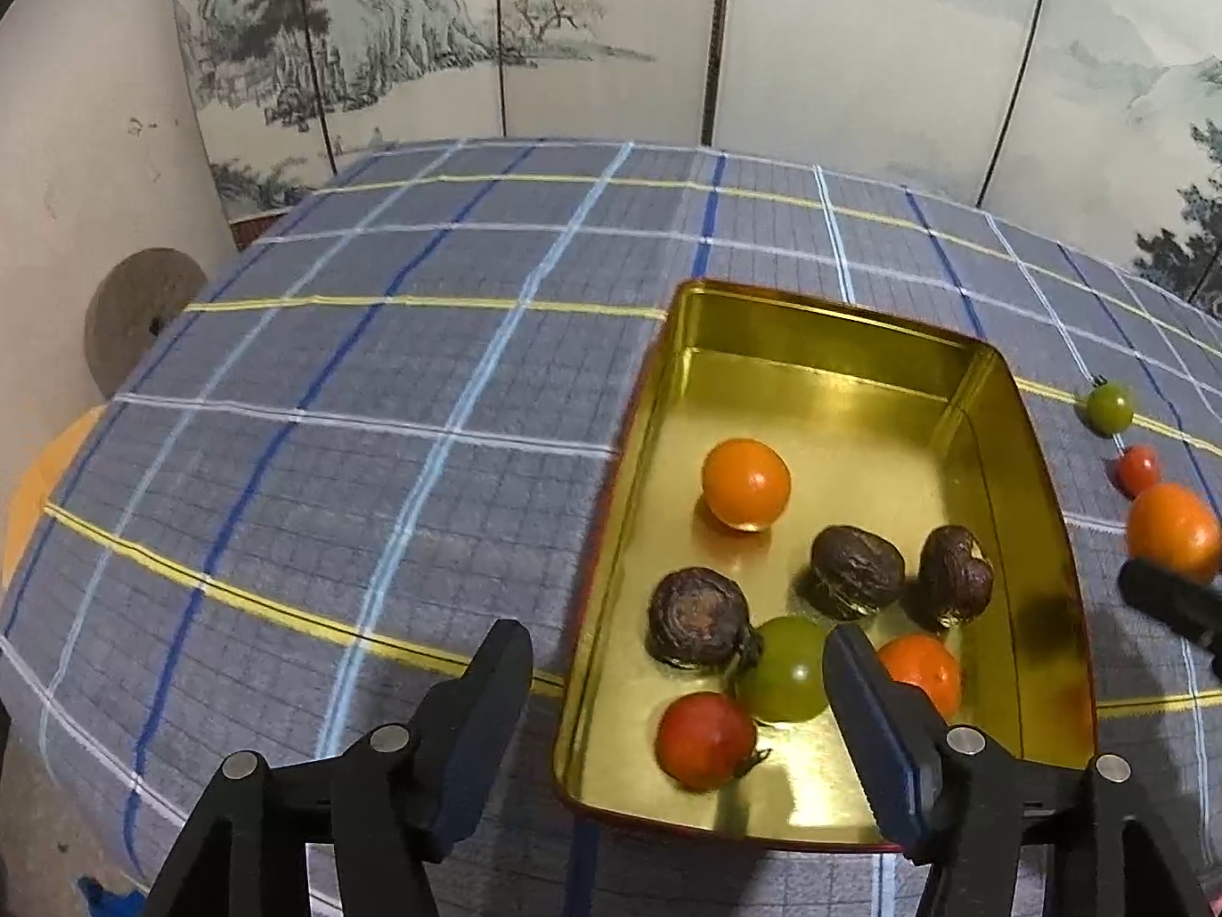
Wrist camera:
Q: Using screen coordinates where y increases downward, is the dy needed to move a cursor from the orange tomato at pixel (744,475) to the red tomato at pixel (704,745) positive or negative?
A: Positive.
Q: If a waterline drawn on the image rose steadily from its bottom edge, which of the red tomato at pixel (704,745) or the orange tomato at pixel (744,475) would it reach first?
A: The red tomato.
